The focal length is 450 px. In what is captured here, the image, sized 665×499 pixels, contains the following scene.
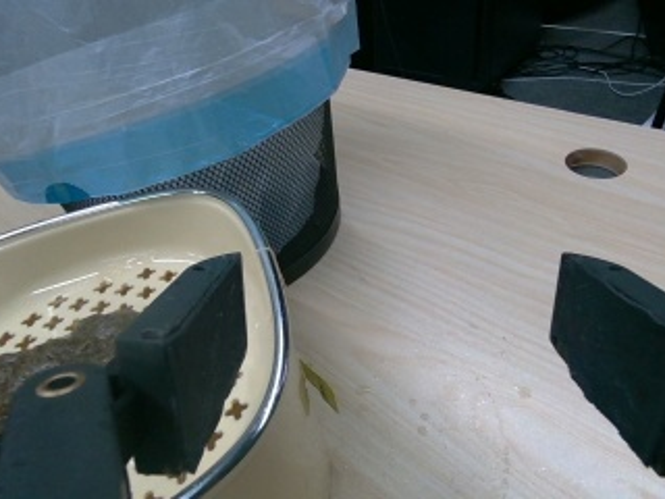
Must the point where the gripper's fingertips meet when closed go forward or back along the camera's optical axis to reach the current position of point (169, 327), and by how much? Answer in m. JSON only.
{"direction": "back", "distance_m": 0.042}

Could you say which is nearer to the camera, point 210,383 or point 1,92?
point 210,383

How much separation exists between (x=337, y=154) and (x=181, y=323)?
40.7cm

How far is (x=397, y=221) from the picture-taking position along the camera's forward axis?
36.8 centimetres

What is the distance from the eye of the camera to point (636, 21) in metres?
1.885

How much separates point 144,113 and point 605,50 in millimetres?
2414

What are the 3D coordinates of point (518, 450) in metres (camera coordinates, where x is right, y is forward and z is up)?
(0.093, 0.220, -0.100)

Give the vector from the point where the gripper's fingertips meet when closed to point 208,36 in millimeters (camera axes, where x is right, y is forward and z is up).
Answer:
(-61, 57, 85)

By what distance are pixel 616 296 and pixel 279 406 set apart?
0.268 feet

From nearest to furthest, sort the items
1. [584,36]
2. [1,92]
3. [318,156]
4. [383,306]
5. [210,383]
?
[210,383] < [1,92] < [383,306] < [318,156] < [584,36]

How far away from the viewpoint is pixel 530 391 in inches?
9.48

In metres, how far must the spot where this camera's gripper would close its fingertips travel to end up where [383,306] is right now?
0.195

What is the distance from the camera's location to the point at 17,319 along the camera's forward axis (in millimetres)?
193

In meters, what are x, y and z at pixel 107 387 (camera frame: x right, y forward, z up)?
(-0.030, 0.062, -0.019)

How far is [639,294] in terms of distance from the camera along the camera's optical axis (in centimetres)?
7.4

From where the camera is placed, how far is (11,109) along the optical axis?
7.28 inches

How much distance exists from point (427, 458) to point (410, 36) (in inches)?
71.75

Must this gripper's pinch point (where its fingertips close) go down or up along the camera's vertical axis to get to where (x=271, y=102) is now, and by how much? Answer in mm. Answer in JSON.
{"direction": "up", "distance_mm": 68}

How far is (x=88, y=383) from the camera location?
0.206 ft

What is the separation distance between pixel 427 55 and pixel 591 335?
1.893 metres

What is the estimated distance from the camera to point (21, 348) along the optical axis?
0.183 m

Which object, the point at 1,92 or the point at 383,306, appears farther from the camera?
the point at 383,306

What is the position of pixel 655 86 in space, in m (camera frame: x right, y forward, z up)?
(1.285, 1.708, 0.649)

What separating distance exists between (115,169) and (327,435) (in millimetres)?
167

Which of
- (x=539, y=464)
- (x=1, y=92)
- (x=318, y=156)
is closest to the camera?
(x=1, y=92)

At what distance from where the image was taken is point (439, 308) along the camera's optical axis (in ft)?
0.965

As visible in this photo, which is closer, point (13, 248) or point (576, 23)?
point (13, 248)
